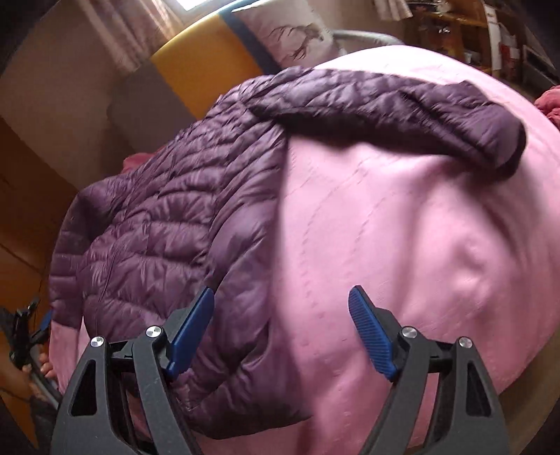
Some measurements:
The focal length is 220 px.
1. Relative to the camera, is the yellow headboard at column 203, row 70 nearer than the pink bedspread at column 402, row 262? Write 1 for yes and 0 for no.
0
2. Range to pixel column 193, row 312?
About 90 mm.
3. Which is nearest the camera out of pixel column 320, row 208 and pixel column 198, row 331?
Pretty sure it's pixel column 198, row 331.
